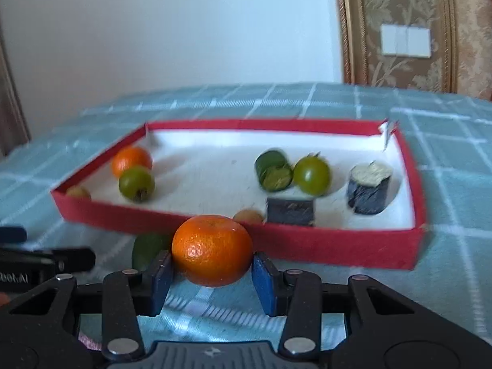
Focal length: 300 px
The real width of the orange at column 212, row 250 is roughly 4 centimeters.
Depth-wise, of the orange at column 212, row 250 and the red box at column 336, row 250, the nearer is the orange.
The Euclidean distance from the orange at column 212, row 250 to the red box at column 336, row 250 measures 9 centimeters.
